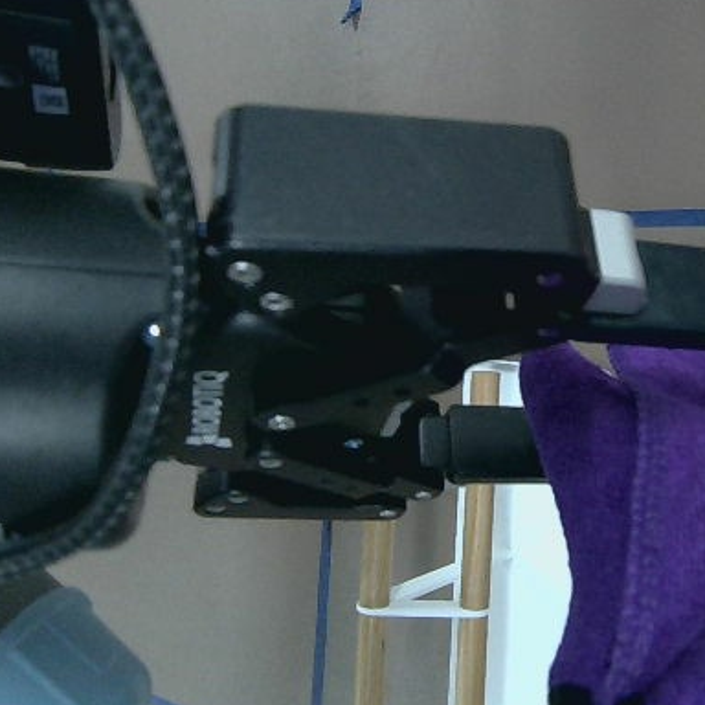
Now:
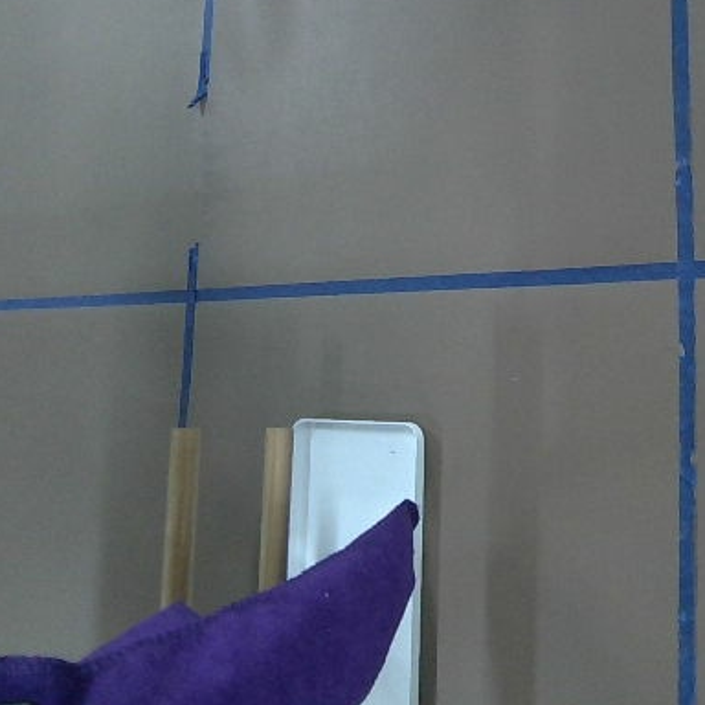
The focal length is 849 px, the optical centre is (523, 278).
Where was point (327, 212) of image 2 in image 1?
hidden
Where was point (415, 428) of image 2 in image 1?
hidden
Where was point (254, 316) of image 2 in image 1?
hidden
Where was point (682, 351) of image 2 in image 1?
out of view
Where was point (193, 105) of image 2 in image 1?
[347, 16]
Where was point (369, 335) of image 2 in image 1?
hidden
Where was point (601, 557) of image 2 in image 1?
out of view
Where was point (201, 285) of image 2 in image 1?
hidden
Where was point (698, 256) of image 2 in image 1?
out of view
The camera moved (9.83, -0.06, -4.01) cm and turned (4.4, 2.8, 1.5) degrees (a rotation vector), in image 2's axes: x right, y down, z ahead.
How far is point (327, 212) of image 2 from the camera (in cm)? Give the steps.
Match in image 1: hidden, so can't triangulate
Estimated depth ≈ 61.2 cm
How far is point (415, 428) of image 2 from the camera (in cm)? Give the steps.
Match in image 1: hidden, so can't triangulate
Estimated depth ≈ 55.0 cm
